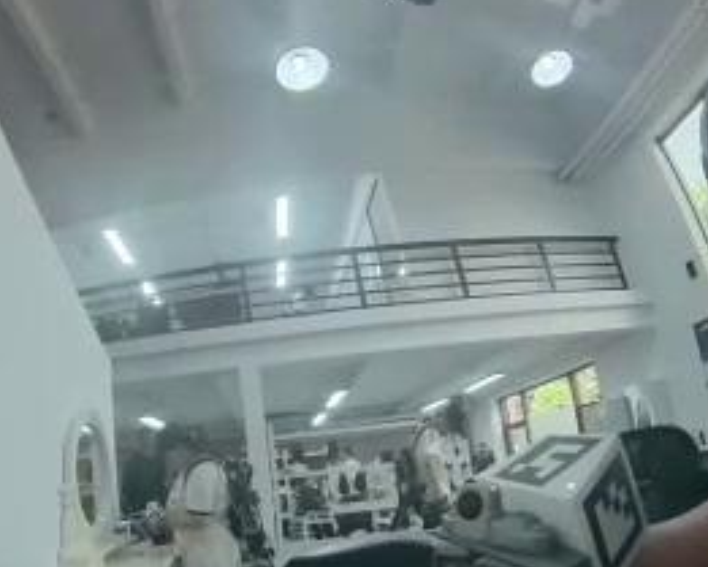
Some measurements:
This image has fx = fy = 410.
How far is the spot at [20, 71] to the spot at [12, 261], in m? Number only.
4.95
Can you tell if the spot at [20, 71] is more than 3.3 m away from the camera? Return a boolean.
True
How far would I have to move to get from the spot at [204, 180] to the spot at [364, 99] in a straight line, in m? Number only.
2.49
